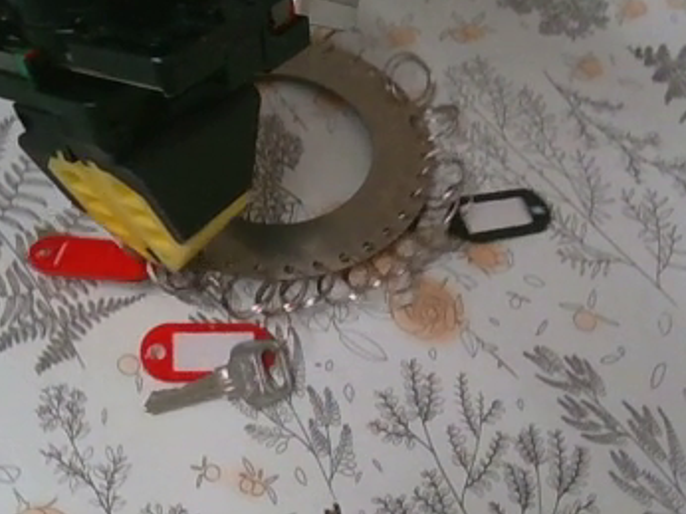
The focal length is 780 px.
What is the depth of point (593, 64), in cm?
38.5
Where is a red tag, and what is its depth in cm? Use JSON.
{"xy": [62, 255], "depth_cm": 29.2}
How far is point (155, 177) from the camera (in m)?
0.23
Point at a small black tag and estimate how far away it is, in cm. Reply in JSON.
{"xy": [538, 213], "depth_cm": 33.4}
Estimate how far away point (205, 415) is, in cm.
27.8
